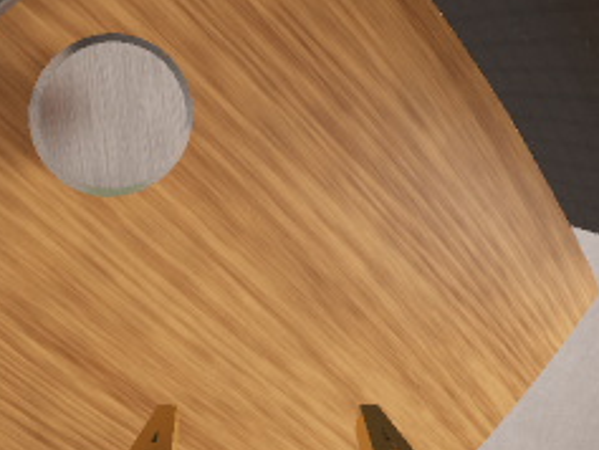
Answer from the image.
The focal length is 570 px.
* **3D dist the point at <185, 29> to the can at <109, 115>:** 0.145 metres
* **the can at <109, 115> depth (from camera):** 0.211 metres
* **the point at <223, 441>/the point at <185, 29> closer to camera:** the point at <185, 29>
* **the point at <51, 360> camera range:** 0.336 metres
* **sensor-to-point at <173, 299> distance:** 0.363 metres
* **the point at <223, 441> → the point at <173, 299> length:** 0.120 metres
